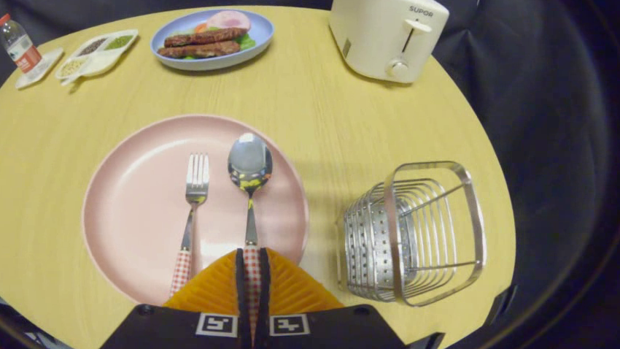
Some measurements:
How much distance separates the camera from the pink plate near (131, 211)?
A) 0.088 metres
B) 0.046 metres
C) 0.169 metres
C
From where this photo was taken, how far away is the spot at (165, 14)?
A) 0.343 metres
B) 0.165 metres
A
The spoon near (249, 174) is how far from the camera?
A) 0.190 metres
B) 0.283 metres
A
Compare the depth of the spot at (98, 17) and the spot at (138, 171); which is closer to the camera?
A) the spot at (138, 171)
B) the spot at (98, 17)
A
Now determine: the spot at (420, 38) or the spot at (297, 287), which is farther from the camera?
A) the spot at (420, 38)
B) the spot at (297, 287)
A
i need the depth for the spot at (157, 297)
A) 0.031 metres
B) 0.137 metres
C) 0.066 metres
B
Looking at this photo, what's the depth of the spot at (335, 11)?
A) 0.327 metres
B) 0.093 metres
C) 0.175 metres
A
